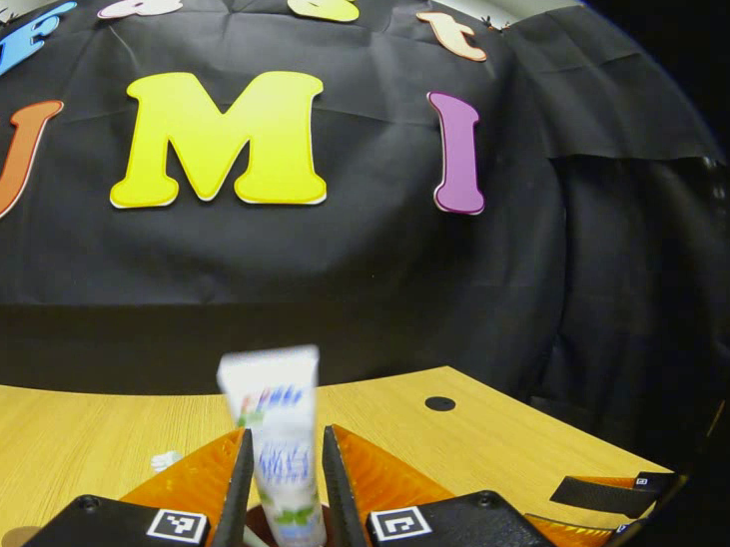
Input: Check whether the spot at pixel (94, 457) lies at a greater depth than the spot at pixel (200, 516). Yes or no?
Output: Yes.
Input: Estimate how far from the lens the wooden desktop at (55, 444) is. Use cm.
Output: 18 centimeters.
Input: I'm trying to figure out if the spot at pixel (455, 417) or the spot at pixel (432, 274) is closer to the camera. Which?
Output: The spot at pixel (455, 417).
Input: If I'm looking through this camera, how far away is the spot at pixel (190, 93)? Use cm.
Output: 40 centimeters.
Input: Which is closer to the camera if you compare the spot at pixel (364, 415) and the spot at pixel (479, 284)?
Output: The spot at pixel (364, 415).
